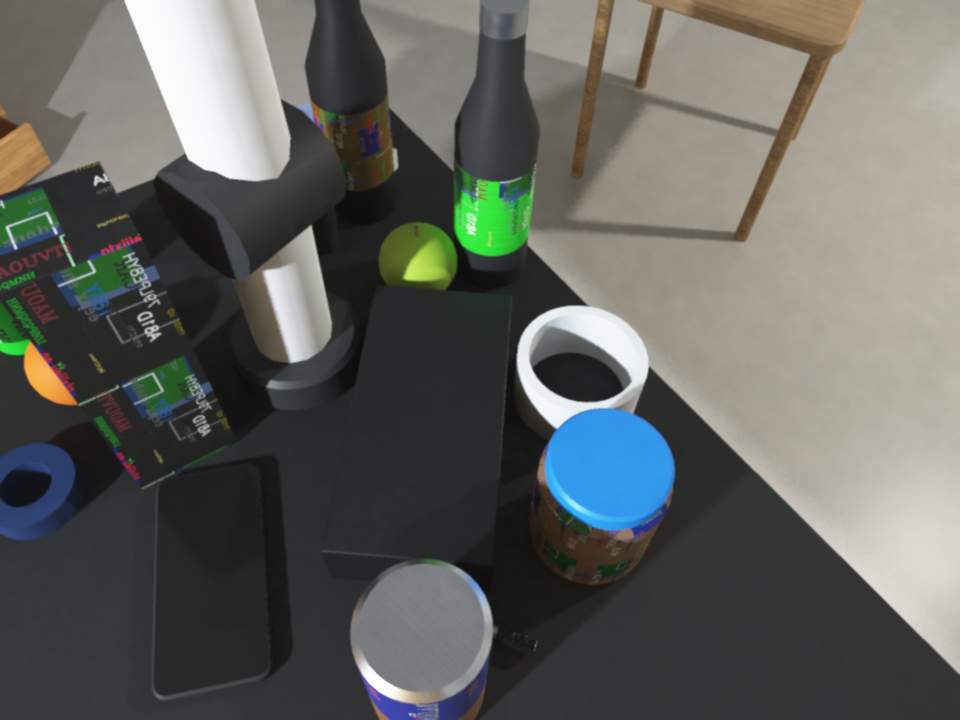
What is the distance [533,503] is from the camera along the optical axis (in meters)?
0.476

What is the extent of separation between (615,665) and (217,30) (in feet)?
1.329

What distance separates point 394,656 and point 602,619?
17.8cm

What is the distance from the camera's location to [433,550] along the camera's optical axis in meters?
0.452

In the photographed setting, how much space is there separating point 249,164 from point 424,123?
1471mm

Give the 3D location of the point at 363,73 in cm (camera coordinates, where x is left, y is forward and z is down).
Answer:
(8.4, 55.4, -20.7)

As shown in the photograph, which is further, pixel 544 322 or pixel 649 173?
pixel 649 173

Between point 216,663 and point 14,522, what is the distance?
16.2 centimetres

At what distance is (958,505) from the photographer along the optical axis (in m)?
1.271

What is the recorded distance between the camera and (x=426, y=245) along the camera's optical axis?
581mm

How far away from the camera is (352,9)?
52.7 cm

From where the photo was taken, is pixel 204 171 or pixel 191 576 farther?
pixel 191 576

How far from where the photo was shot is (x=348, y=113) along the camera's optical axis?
0.573 metres

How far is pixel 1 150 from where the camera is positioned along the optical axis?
1547 mm

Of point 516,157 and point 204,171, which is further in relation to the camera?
point 516,157

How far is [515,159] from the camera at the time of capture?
1.718ft

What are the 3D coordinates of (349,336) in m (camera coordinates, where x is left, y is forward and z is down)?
(0.094, 0.555, -0.017)
